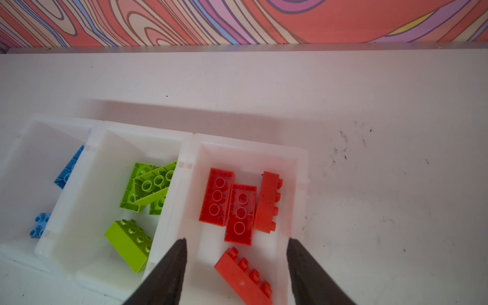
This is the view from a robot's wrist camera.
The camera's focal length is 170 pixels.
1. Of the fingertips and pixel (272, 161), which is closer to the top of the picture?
pixel (272, 161)
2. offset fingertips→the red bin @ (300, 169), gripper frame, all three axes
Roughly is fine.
right by 6 cm, up by 0 cm and forward by 8 cm
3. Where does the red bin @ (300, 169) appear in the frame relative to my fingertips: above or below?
above
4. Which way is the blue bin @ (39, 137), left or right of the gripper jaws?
left
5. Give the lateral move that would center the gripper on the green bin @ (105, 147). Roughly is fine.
left by 15 cm
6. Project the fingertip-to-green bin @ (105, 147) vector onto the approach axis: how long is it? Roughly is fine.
around 13 cm
